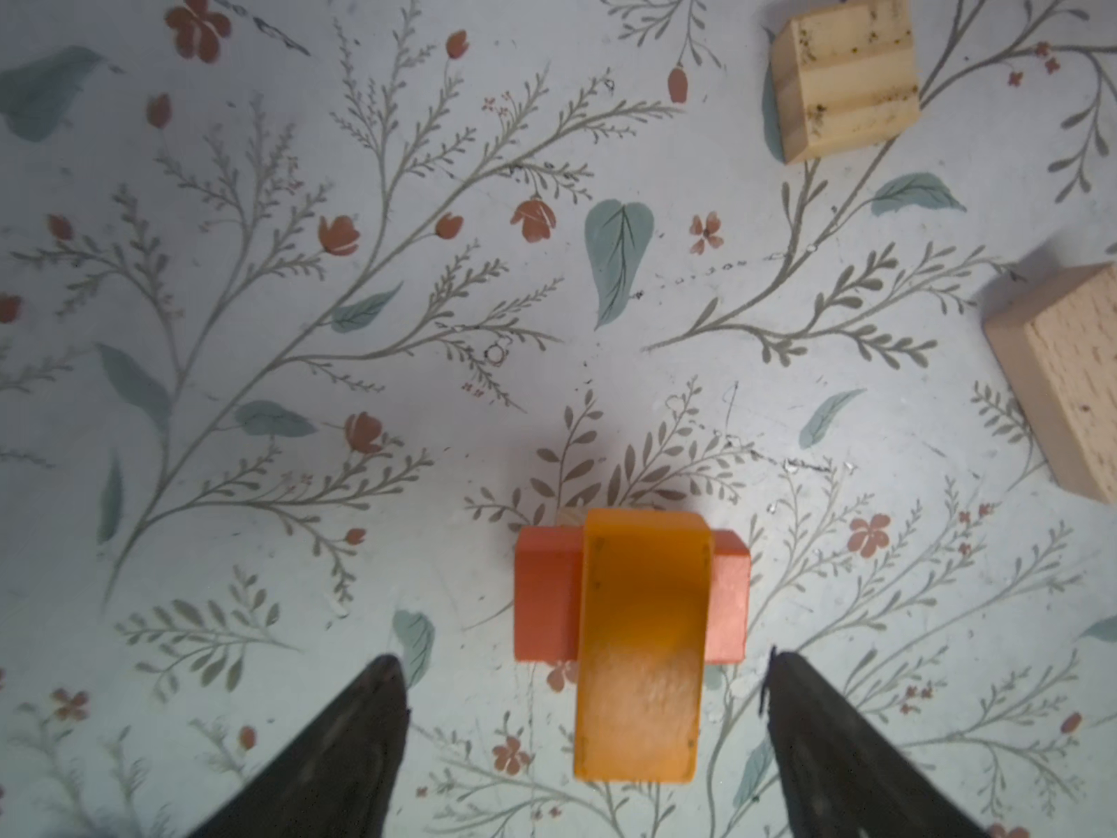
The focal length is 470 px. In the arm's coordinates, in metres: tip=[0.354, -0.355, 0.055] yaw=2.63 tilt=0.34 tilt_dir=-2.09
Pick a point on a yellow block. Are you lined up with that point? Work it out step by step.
Yellow block: pixel (648, 551)
Spot straight below the gripper: (589, 654)
Error right in the image: about 0.013 m
Error up in the image: about 0.022 m
Image right, in the arm's axes = (cos(yaw), sin(yaw)) = (cos(2.63), sin(2.63)) = (-0.872, 0.490)
Image up, in the arm's axes = (-sin(yaw), cos(yaw)) = (-0.490, -0.872)
Move = error right * image right + error up * image up = 0.013 * (-0.872, 0.490) + 0.022 * (-0.490, -0.872) = (-0.022, -0.013) m
New position = tip + move = (0.354, -0.355) + (-0.022, -0.013) = (0.332, -0.368) m
Length of the move = sqrt((-0.022)^2 + (-0.013)^2) = 0.026 m
Lined up (within 0.02 m)? 0.026 >= 0.02, so no
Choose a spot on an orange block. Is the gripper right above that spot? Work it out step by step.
Orange block: pixel (546, 609)
Spot straight below the gripper: (589, 654)
Error right in the image: about -0.010 m
Error up in the image: about 0.002 m
Image right, in the arm's axes = (cos(yaw), sin(yaw)) = (cos(2.63), sin(2.63)) = (-0.872, 0.490)
Image up, in the arm's axes = (-sin(yaw), cos(yaw)) = (-0.490, -0.872)
Move = error right * image right + error up * image up = -0.010 * (-0.872, 0.490) + 0.002 * (-0.490, -0.872) = (0.008, -0.007) m
New position = tip + move = (0.354, -0.355) + (0.008, -0.007) = (0.362, -0.362) m
Length of the move = sqrt(0.008^2 + (-0.007)^2) = 0.011 m
Lined up (within 0.02 m)? 0.011 < 0.02, so yes
